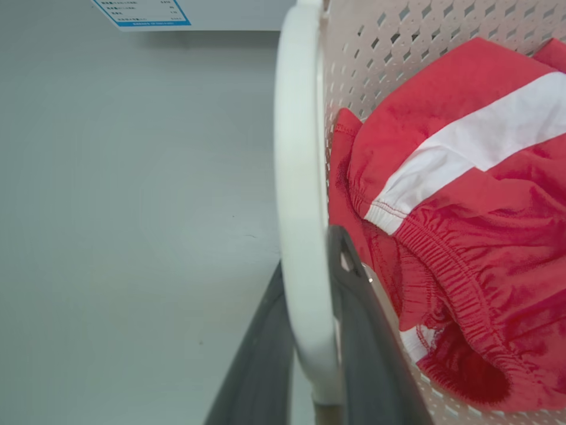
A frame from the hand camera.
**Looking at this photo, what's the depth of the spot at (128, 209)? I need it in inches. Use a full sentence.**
The distance from the camera to the spot at (128, 209) is 10 inches.

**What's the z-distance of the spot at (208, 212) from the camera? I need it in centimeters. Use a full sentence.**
Relative to the camera, the spot at (208, 212) sits at a depth of 25 centimeters.

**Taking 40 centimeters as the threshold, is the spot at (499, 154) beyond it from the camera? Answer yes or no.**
no

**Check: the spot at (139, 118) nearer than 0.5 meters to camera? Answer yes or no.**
yes

